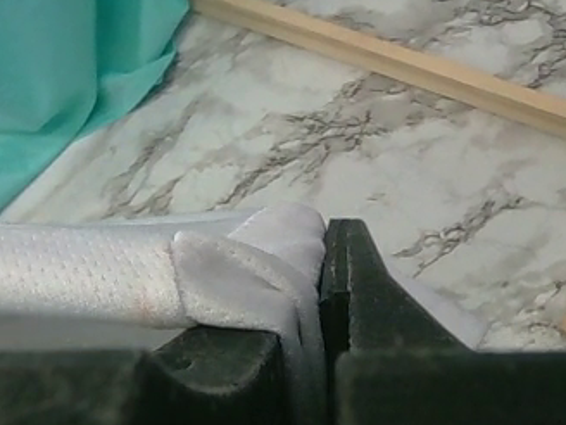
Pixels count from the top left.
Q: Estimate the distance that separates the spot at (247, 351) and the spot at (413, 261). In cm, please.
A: Around 42.7 cm
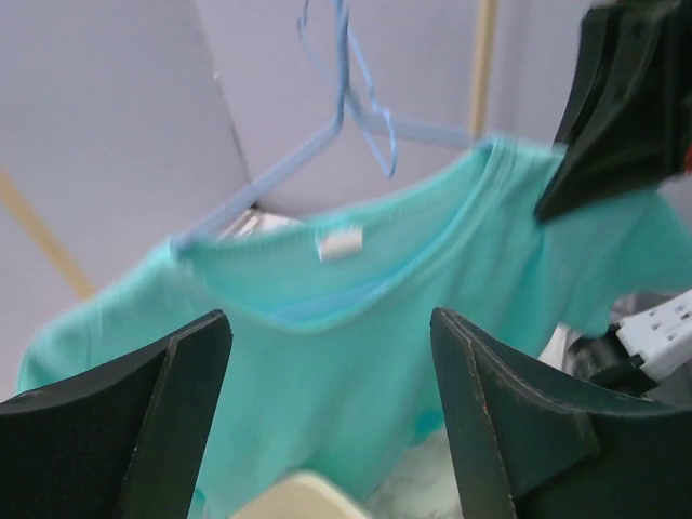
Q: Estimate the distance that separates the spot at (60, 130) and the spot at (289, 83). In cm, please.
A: Around 39.7 cm
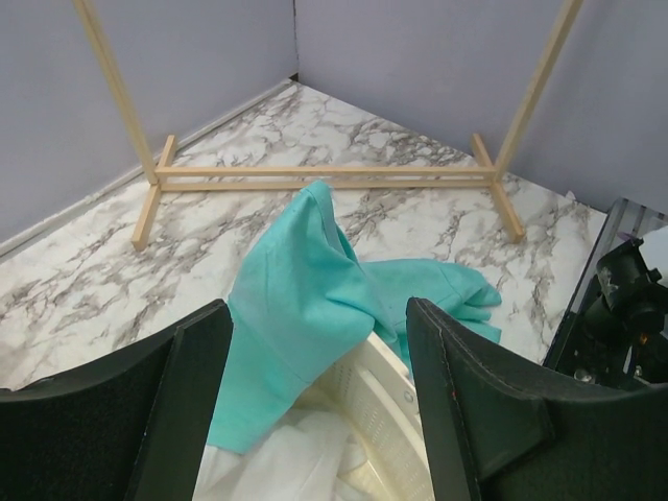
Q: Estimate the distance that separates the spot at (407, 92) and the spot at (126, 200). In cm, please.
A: Around 58.7 cm
